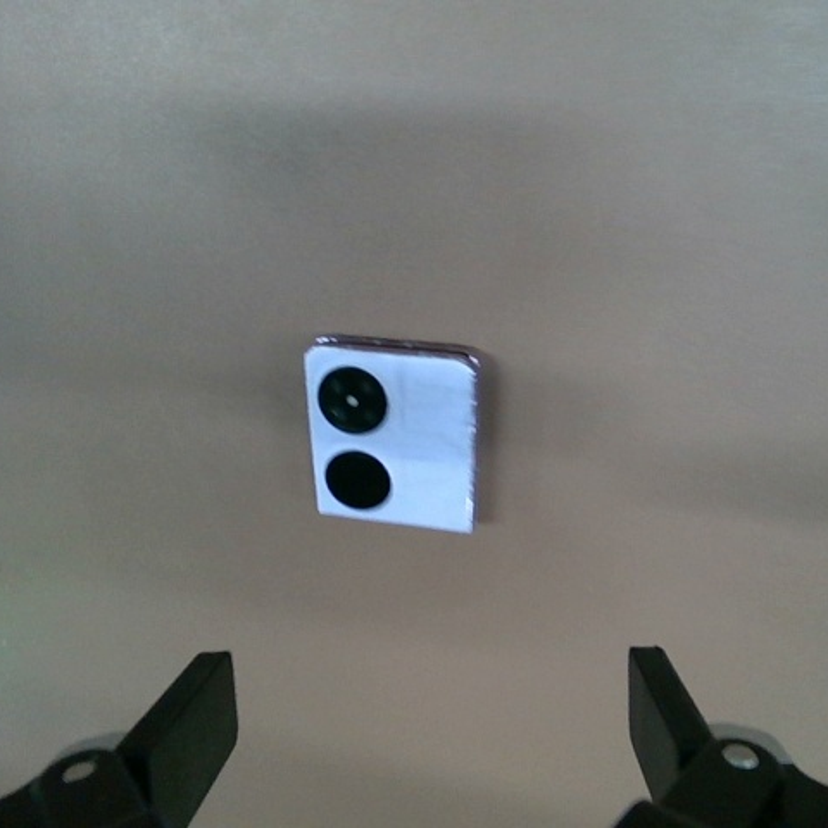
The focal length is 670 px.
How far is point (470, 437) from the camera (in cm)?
28.0
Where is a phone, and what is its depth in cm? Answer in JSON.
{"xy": [392, 435], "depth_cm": 28.6}
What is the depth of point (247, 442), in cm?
32.2
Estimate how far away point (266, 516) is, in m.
0.338
